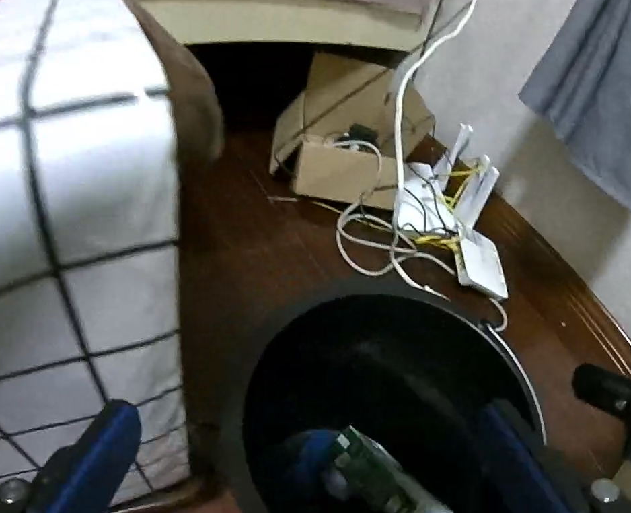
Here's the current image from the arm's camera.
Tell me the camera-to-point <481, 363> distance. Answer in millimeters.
326 millimetres

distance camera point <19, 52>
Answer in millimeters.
85 millimetres

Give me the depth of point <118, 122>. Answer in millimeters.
74 millimetres

